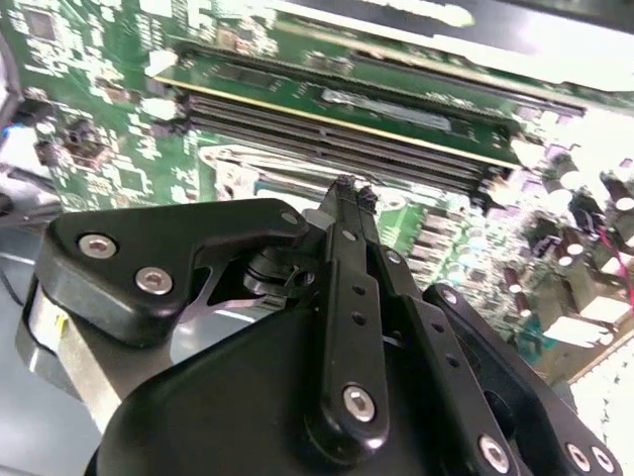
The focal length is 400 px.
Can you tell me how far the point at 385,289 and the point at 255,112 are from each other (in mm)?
104

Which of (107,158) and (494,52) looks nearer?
(494,52)

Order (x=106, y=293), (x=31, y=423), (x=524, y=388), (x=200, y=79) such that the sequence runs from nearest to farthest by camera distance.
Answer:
1. (x=106, y=293)
2. (x=524, y=388)
3. (x=200, y=79)
4. (x=31, y=423)

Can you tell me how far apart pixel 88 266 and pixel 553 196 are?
0.579ft

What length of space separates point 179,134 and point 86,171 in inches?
3.21

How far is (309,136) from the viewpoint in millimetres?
181

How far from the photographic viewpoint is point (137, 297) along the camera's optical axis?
0.067m

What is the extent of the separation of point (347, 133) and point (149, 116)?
95 mm

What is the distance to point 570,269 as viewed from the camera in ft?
0.664

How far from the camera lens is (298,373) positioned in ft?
0.237

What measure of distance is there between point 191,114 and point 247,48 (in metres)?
0.041

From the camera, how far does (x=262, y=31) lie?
154mm

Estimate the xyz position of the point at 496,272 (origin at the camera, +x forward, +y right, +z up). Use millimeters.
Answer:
(216, 97, -19)

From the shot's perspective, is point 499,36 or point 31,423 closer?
point 499,36

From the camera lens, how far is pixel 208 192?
0.704ft

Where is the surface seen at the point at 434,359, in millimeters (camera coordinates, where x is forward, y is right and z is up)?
(81, 24, -24)

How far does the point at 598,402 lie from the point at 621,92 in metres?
0.167

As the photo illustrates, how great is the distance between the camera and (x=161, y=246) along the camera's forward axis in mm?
80

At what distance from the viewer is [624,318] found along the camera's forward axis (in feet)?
0.601

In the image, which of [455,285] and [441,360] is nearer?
[441,360]

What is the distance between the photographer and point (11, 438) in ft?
0.667

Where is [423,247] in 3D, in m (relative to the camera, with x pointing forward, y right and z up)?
(0.205, 0.054, -0.005)

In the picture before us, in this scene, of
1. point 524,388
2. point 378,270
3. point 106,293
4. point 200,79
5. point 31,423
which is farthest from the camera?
point 31,423
